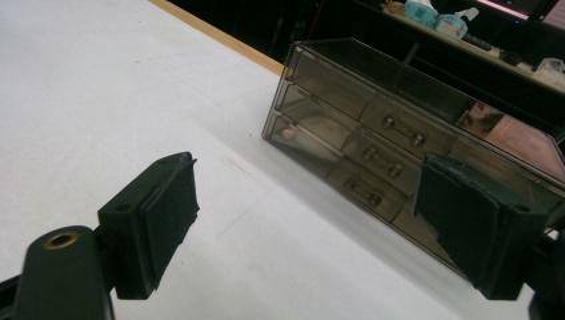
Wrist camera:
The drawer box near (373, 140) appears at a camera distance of 9.5in.
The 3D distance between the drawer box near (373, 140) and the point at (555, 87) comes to 44.9in.
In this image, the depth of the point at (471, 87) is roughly 52.4in.
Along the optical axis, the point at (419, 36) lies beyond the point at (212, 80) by 26.6in.
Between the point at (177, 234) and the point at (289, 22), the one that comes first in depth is the point at (177, 234).
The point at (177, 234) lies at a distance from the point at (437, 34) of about 47.9in.
